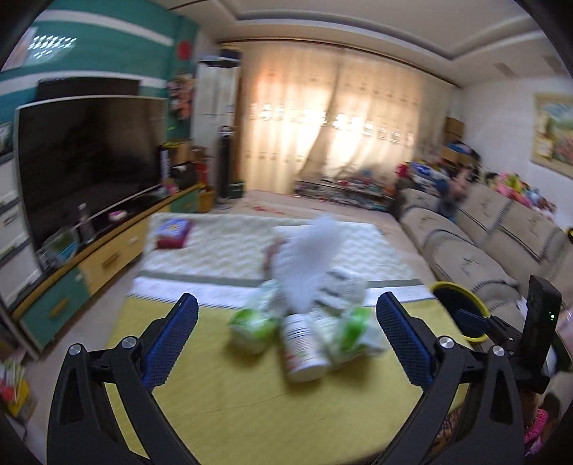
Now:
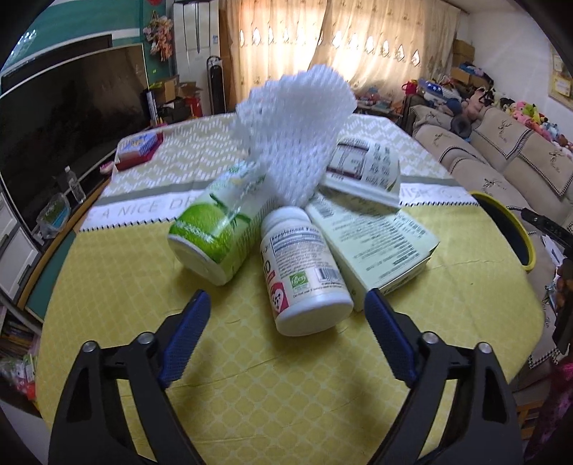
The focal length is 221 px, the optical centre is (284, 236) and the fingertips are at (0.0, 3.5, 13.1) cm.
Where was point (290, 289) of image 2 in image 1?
[297, 358]
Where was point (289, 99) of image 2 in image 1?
[304, 249]
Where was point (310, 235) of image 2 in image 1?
[310, 331]
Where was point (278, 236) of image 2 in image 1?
[292, 331]
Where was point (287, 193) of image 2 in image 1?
[297, 306]
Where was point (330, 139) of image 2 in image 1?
[325, 268]
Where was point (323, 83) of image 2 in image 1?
[325, 235]
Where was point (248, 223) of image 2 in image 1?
[275, 321]
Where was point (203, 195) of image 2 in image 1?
[250, 302]
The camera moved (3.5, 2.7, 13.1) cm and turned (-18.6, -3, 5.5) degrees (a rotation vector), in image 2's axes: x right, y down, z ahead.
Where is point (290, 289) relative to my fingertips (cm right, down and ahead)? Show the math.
Same point in image 1: (297, 358)
Lens distortion: too large to triangulate
Estimated depth ~ 11.5 cm
Right of the camera = (x - centre x) * depth / focal length = (290 - 284) * 11.5 / 221 = 0.3 cm
Down from the camera = (y - centre y) * depth / focal length = (289 - 236) * 11.5 / 221 = 2.8 cm
Offset = (right, down, depth) - fingertips = (0.3, 2.8, 11.5) - (0.0, 3.5, 13.1) = (0.3, -0.7, -1.6) cm
If I closed now, would that point be between the fingertips? maybe
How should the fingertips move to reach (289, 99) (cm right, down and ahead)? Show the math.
Same point in image 1: (304, 249)
Lens distortion: too large to triangulate
Estimated depth ~ 14.3 cm
Right of the camera ~ 0.4 cm
Down from the camera ~ -10.2 cm
Offset = (right, down, depth) - fingertips = (0.4, -10.2, 14.3) - (0.0, 3.5, 13.1) = (0.4, -13.7, 1.2) cm
If I closed now, would that point be between the fingertips? no
